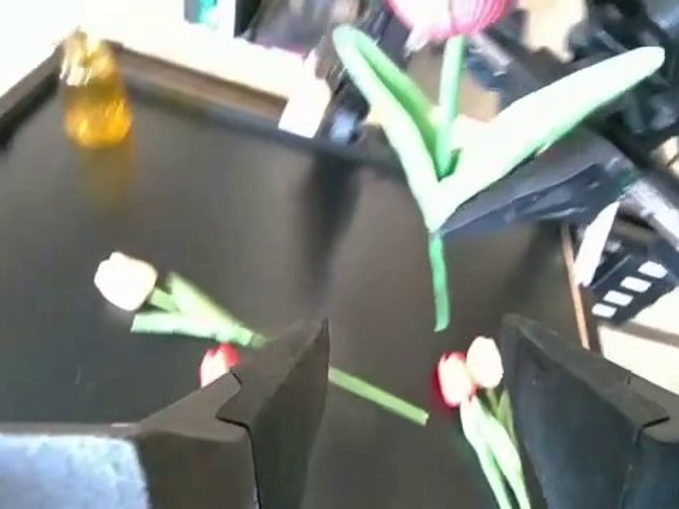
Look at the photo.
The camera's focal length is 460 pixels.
Q1. Give the depth of pixel (333, 233) relative to the camera. Measure in cm.
A1. approximately 55.7 centimeters

Q2. Give the depth of pixel (85, 68) relative to the camera. Measure in cm.
A2. approximately 50.3 centimeters

Q3. Give the depth of pixel (466, 43) relative to the camera. Measure in cm.
A3. approximately 23.9 centimeters

Q4. Give the depth of pixel (492, 225) relative to the camera. Measure in cm.
A4. approximately 21.0 centimeters

Q5. Give the depth of pixel (555, 156) relative to the camera. Measure in cm.
A5. approximately 18.8 centimeters

Q6. Give the depth of pixel (38, 471) relative to the camera. Measure in cm.
A6. approximately 3.6 centimeters

